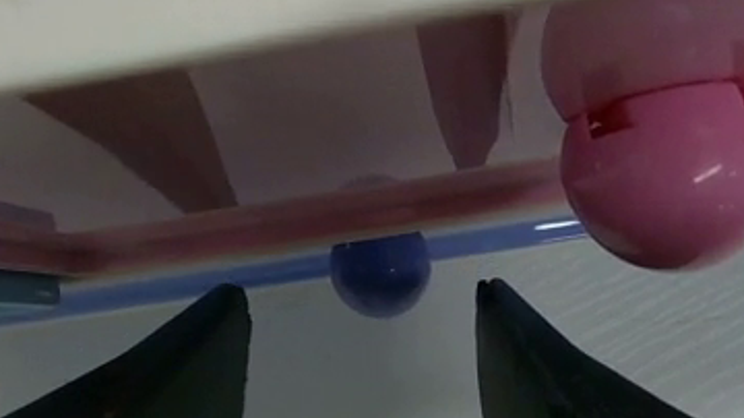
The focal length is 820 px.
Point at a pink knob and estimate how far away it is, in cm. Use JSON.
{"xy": [672, 158], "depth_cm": 7.6}
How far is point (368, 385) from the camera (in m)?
0.194
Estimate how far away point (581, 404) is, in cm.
8.8
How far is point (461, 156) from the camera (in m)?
0.107
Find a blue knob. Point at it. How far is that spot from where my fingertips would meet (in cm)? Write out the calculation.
Where the fingertips would meet: pixel (361, 300), depth: about 14.9 cm
Blue knob: pixel (381, 274), depth: about 17.0 cm
Forward = object depth - fingertip depth = 17.0 - 14.9 = 2.1 cm
Right of the fingertips: about 0.3 cm
Down from the fingertips: about -0.3 cm
Total distance = sqrt(forward^2 + right^2 + down^2) = sqrt(2.1^2 + 0.3^2 + (-0.3)^2) = 2.1 cm
